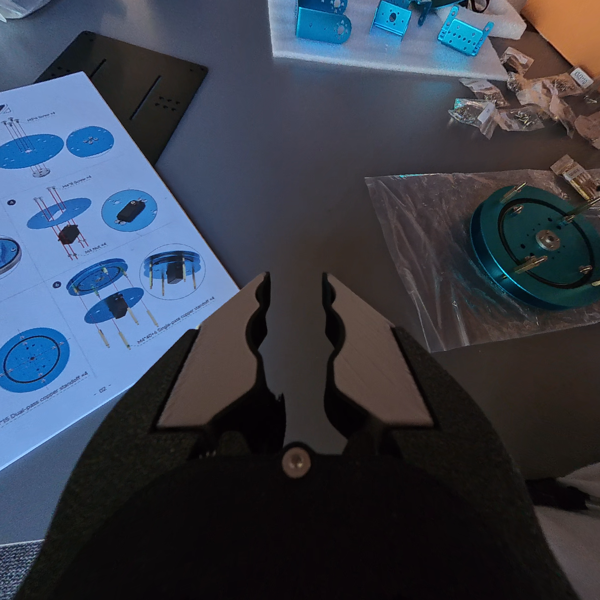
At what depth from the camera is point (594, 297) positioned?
205 mm

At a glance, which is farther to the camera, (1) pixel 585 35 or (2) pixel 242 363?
(1) pixel 585 35

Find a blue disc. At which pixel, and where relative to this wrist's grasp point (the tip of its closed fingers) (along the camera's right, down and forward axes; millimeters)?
[535,247], offset (202, -31, 63)

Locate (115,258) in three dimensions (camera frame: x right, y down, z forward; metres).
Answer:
(-0.137, -0.030, 0.187)

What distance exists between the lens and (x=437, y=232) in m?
0.24

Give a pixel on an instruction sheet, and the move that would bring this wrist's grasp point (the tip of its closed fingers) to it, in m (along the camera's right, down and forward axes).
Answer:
(97,227), offset (-0.155, -0.041, 0.040)

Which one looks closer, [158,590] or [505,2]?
[158,590]

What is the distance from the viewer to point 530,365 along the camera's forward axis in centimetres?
20.5

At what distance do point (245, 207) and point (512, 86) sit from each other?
39.9cm

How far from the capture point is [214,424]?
0.206ft

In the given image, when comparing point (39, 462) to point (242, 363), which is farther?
point (39, 462)

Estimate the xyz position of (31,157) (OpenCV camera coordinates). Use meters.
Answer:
(-0.217, -0.115, 0.203)

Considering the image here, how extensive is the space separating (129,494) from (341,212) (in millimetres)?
229

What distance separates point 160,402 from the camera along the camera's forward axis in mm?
67

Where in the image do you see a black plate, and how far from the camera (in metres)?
(136,84), 0.247 metres

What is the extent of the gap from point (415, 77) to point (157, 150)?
1.046 feet

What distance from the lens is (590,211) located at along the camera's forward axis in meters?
0.27

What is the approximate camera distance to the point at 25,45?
0.24m

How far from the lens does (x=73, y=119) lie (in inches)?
8.72

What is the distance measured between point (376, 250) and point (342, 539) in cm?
20.9

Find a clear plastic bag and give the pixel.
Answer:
[422,243]
